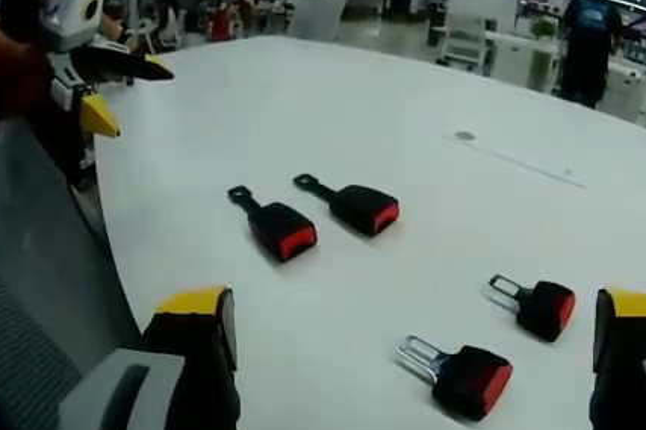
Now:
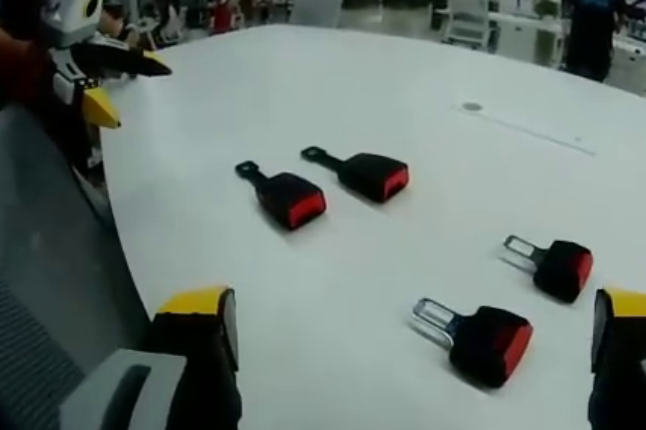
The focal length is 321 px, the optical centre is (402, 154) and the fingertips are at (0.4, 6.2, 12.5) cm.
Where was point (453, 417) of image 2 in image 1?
out of view
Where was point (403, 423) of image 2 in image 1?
out of view
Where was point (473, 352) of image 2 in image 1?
[454, 388]
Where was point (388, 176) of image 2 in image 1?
[378, 211]
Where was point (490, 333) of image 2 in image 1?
[472, 372]
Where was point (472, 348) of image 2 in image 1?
[454, 385]
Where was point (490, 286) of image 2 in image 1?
[474, 325]
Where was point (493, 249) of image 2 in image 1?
[479, 287]
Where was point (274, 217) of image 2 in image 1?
[266, 247]
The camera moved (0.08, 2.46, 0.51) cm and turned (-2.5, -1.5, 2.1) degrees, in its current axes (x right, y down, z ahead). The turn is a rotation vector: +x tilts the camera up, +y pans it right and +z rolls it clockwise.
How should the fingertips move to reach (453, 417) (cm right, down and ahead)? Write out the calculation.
In image 1: out of view, so can't triangulate
Depth by eye ≈ 15.2 cm
Right of the camera ≈ 3.2 cm
Down from the camera ≈ 16.8 cm
Offset = (right, down, depth) − fingertips = (3.2, 16.8, 15.2) − (0.4, 6.2, 12.5) = (2.8, 10.6, 2.7) cm
Would the fingertips close on that exact spot? no
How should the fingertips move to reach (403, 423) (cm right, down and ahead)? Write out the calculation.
In image 1: out of view, so can't triangulate
Depth by eye ≈ 14.8 cm
Right of the camera ≈ 0.0 cm
Down from the camera ≈ 16.8 cm
Offset = (right, down, depth) − fingertips = (0.0, 16.8, 14.8) − (0.4, 6.2, 12.5) = (-0.4, 10.6, 2.3) cm
Would the fingertips close on that exact spot? no
